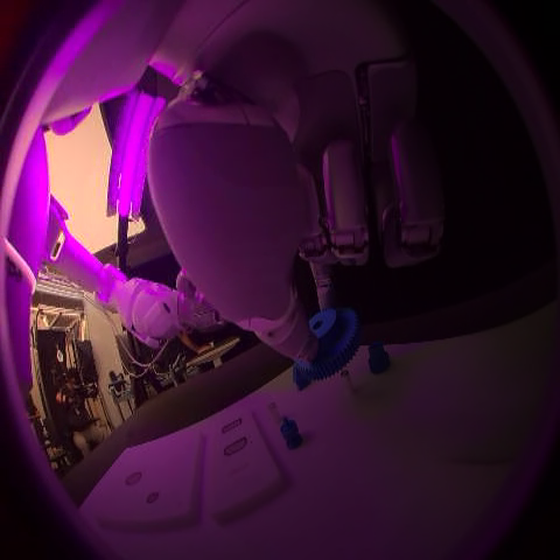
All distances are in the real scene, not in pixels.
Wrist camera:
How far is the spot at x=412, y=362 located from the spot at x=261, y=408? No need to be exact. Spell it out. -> Seventeen centimetres
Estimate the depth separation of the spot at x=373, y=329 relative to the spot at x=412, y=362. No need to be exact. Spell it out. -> Fourteen centimetres
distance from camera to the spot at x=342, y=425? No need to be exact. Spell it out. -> Ten centimetres
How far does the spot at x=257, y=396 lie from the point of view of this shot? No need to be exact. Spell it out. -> Twenty-one centimetres
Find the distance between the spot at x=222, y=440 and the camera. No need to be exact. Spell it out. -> Twelve centimetres
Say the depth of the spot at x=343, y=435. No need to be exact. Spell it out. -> Nine centimetres
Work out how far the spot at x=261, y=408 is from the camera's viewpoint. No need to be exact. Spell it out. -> Seventeen centimetres
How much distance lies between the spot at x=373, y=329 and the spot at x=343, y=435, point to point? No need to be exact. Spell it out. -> Twenty centimetres
